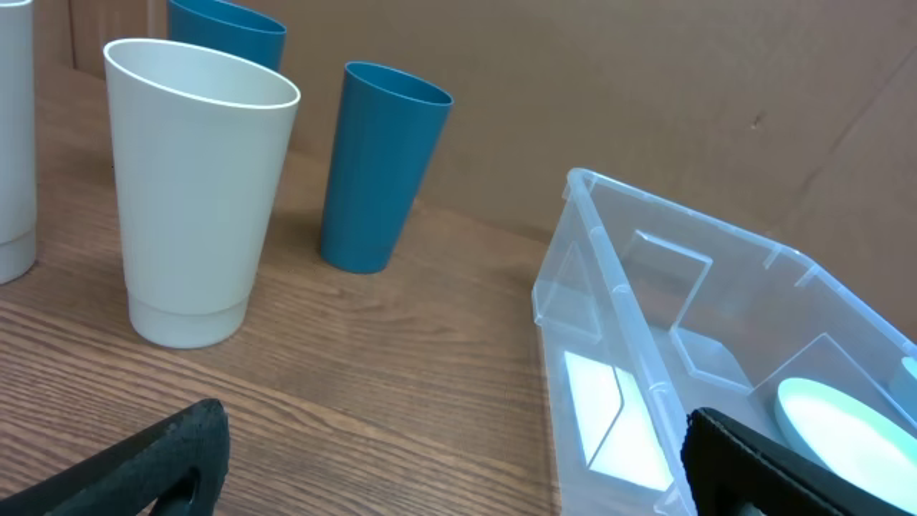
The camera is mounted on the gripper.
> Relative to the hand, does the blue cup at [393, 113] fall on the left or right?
left
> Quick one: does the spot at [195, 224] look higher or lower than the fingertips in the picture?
higher
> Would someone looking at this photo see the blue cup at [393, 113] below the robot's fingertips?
no
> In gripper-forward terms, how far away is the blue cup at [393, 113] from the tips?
0.281 m
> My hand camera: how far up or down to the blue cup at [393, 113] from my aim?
0.018 m up
